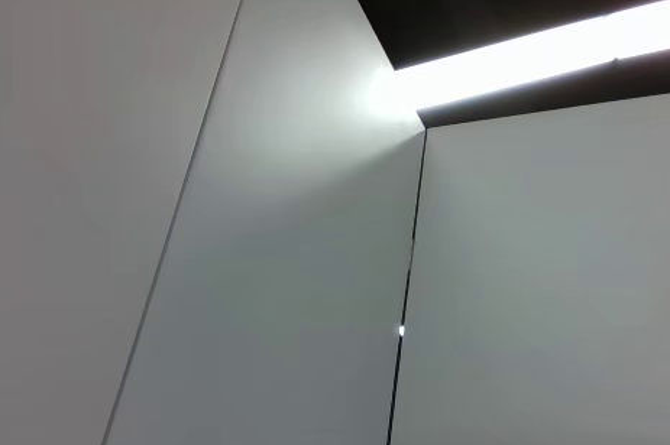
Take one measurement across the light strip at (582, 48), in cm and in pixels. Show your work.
Physical size ~ 13.5 cm
Opposite edges: (576, 24), (587, 67)
Size in the image = sqrt((587 - 576)**2 + (67 - 24)**2) = 44 px
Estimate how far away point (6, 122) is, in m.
0.479
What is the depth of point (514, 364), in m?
0.884
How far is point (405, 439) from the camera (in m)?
0.897
